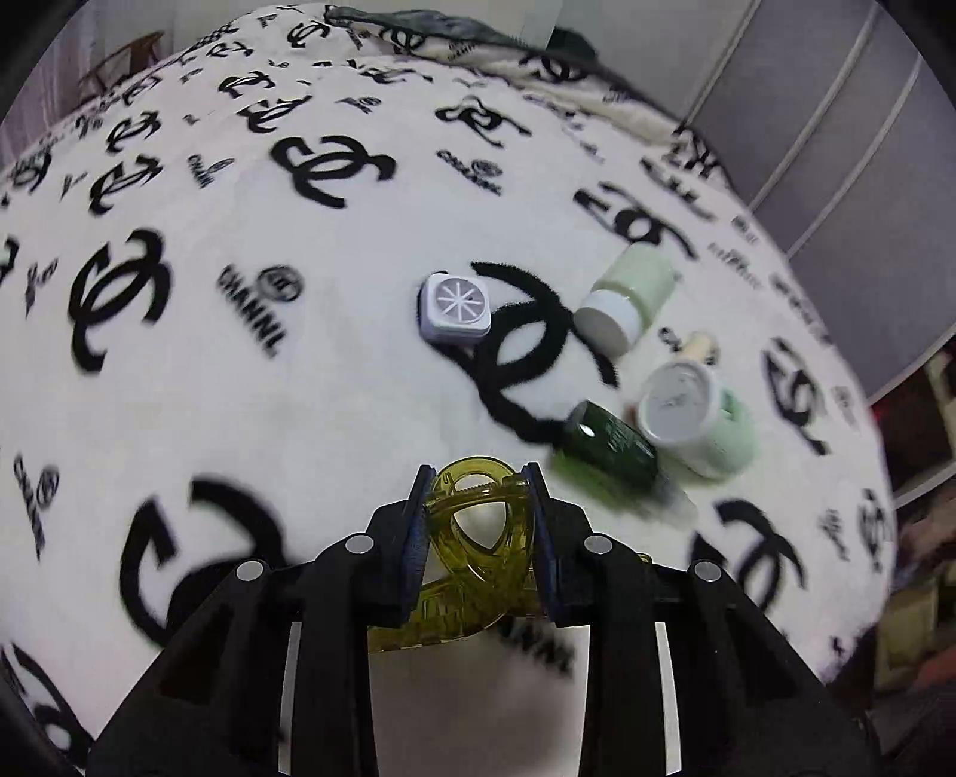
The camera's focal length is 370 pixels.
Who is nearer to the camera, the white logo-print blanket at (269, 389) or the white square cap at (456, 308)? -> the white logo-print blanket
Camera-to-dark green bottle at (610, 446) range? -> 15.2 cm
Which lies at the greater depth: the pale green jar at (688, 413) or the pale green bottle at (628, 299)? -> the pale green bottle
